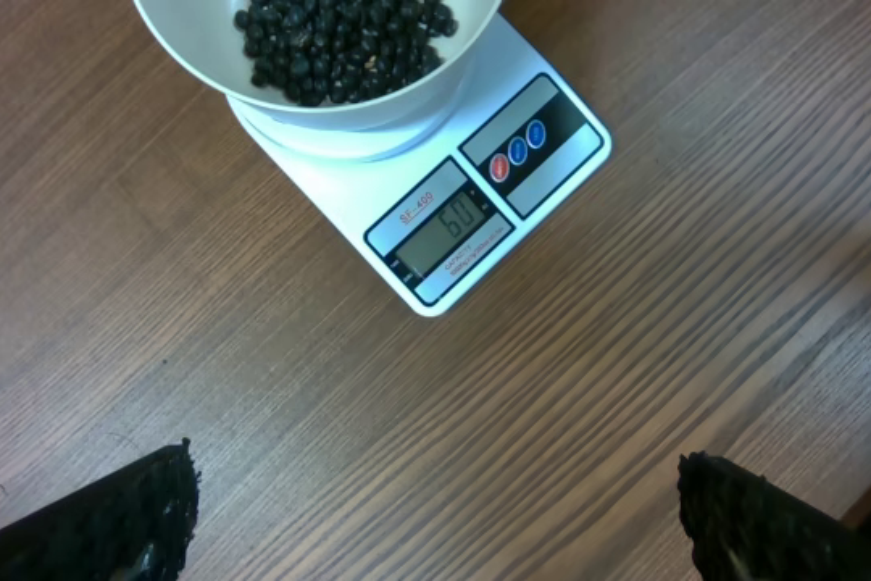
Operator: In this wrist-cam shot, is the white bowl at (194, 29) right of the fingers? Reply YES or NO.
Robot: NO
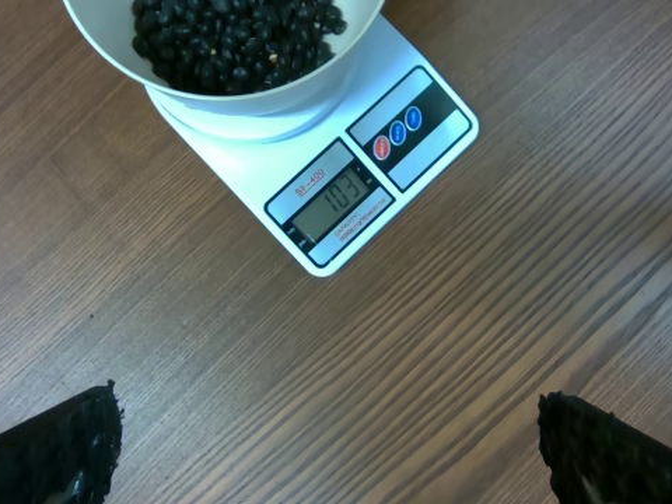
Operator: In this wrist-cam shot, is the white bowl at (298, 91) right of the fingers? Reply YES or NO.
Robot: NO
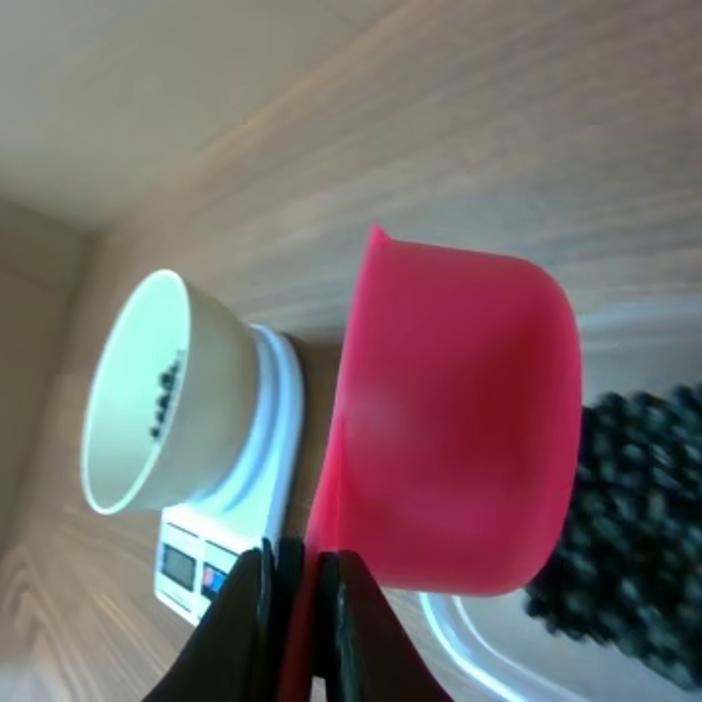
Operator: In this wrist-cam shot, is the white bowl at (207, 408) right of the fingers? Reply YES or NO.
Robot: NO
